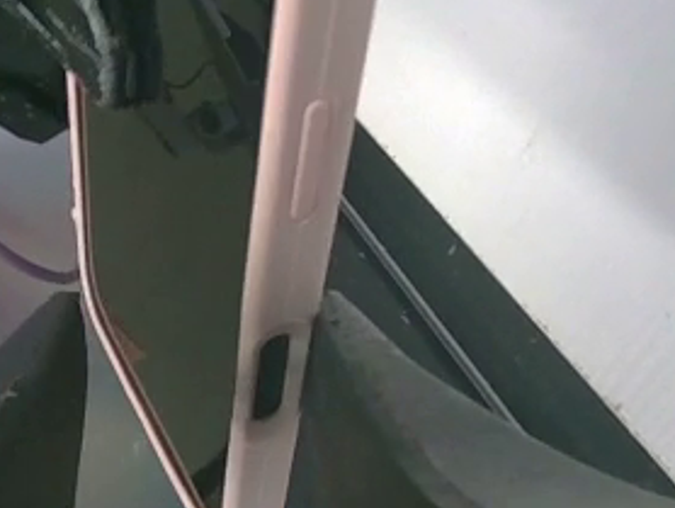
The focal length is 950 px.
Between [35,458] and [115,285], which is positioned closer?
[35,458]

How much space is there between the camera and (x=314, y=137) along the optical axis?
10.6 centimetres

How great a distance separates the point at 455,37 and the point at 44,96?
0.705ft

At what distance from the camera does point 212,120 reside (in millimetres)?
124

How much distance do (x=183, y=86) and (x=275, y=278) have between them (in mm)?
33

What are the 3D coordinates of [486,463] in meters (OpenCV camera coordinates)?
(0.012, 0.018, 0.085)

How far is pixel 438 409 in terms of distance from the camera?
9.8cm

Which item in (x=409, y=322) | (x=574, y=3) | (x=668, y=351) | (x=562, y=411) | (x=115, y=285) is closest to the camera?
(x=115, y=285)

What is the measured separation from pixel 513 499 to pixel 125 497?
1.527ft

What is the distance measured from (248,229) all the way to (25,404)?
0.036 m

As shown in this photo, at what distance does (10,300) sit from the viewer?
670 mm

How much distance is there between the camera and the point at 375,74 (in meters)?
0.428

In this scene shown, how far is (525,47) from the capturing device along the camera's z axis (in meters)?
0.366

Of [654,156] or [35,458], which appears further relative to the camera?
[654,156]

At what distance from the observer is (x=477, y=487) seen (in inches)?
3.05

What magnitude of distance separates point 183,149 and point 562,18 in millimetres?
253

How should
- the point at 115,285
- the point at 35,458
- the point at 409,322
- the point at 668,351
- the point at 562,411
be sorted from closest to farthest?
the point at 35,458 → the point at 115,285 → the point at 668,351 → the point at 562,411 → the point at 409,322

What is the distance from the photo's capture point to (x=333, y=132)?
0.107 m

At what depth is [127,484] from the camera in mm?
507

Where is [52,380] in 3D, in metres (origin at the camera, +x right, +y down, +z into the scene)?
(-0.032, 0.014, 0.105)

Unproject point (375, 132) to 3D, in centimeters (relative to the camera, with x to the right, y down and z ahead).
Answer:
(1.5, -5.4, 42.1)

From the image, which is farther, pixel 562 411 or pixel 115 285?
pixel 562 411

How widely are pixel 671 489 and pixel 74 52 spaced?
0.741 feet
